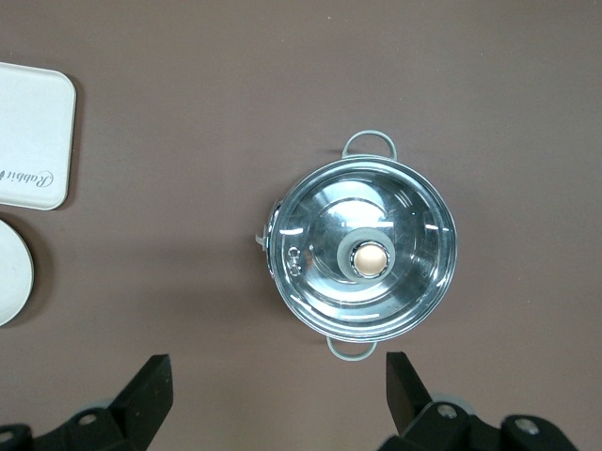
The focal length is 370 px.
[request] Quick check: width of the steel pot?
[a] 24.9 centimetres
[b] 52.1 centimetres
[reply] a
[request] distance camera the steel pot
[a] 14.9 centimetres
[b] 74.3 centimetres
[c] 43.5 centimetres
[d] 25.4 centimetres
[reply] c
